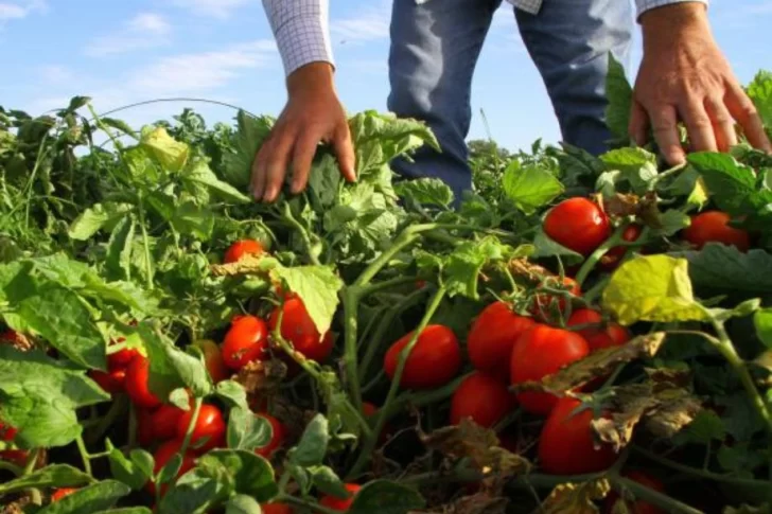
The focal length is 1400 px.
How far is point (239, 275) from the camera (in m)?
1.301
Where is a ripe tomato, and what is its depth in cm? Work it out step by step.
Position in the image: (543, 361)
Edge pixels: (521, 405), (560, 329)
Size in the image = √((560 − 521)² + (405 − 329)²) = 85 px
True size ≈ 6.8 cm
Depth = focal length × true size / size in the image = 1400 × 6.8 / 85 = 112.0 cm
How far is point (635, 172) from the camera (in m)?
1.399
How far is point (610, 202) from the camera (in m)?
1.312
